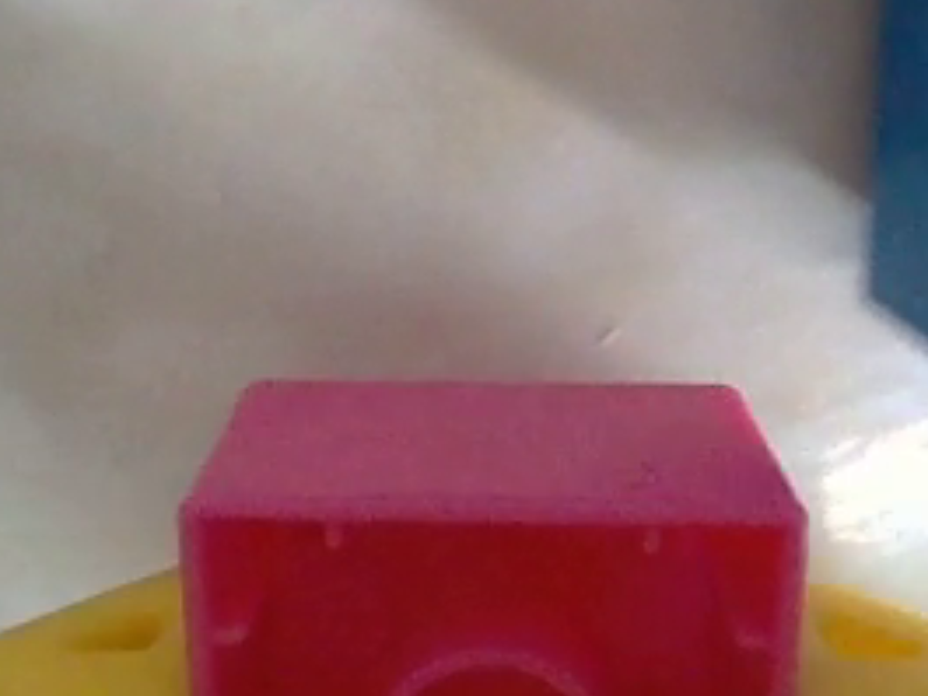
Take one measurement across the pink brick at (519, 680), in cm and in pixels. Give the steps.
Actual span ≈ 3.1 cm
Endpoints: (194, 680), (793, 680)
Span in the image = 793 - 194 = 599 px
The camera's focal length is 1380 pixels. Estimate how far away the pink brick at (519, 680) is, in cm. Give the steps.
Distance = focal length × actual span / span in the image = 1380 × 3.1 / 599 = 7.1 cm
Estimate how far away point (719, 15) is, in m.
0.102
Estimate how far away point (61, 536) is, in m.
0.105
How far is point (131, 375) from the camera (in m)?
0.103
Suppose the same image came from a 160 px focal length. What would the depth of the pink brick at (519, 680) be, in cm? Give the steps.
Distance = focal length × actual span / span in the image = 160 × 3.1 / 599 = 0.8 cm
